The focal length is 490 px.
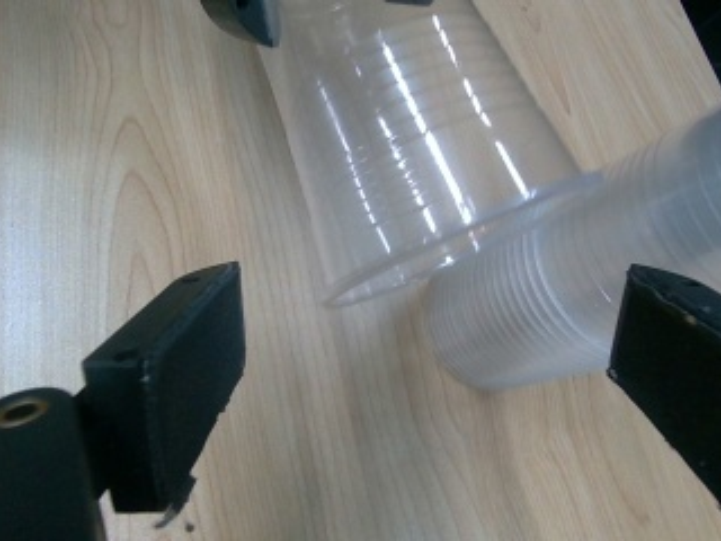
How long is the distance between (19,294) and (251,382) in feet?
0.306

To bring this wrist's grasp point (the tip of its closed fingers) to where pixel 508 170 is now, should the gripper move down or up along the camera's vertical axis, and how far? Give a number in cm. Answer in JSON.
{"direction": "up", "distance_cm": 3.2}

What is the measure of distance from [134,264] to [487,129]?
0.154 metres

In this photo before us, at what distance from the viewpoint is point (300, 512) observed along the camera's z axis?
0.641ft

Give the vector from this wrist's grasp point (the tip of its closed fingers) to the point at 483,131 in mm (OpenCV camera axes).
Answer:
(19, -43, 16)

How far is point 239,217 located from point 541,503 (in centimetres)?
19.7

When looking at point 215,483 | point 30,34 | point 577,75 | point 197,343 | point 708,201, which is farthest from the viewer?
point 577,75

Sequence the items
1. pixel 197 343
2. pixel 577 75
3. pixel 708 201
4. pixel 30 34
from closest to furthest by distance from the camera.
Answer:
pixel 197 343, pixel 708 201, pixel 30 34, pixel 577 75

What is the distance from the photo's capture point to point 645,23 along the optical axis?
0.412 meters

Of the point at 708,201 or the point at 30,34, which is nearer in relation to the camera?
the point at 708,201

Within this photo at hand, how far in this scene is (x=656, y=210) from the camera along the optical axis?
0.424 ft

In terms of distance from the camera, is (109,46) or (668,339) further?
(109,46)

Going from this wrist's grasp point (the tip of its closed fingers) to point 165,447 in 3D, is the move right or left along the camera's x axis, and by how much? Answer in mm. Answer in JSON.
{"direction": "left", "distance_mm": 39}

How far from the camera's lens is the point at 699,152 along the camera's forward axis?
12.1cm

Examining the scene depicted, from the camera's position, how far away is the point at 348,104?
136 mm

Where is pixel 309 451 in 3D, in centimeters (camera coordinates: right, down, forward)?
(-2.1, 7.5, 20.5)

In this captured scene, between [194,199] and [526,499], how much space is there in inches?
8.21

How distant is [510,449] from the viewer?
235 millimetres

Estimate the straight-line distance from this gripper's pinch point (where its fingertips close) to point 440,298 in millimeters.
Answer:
118

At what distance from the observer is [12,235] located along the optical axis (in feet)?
0.643

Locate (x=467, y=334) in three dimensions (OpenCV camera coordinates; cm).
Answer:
(4.5, 2.7, 20.6)

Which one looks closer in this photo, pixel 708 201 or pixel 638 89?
pixel 708 201

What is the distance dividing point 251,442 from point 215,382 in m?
0.128

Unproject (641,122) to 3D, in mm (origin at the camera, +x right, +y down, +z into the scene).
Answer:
(213, -112, 362)

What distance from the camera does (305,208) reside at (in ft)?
0.796

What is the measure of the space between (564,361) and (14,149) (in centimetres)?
23.6

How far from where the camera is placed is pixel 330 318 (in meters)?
0.227
